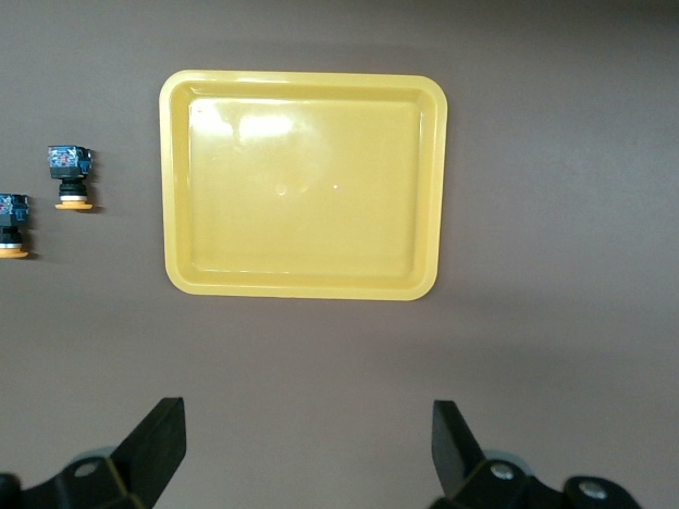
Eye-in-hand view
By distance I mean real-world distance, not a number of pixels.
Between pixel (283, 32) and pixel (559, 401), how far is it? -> Estimated: 0.590 metres.
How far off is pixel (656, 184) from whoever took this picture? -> 0.515 metres.
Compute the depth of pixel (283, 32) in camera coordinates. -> It's 0.498 metres away.
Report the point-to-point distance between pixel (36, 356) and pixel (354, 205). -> Just about 0.475 metres.
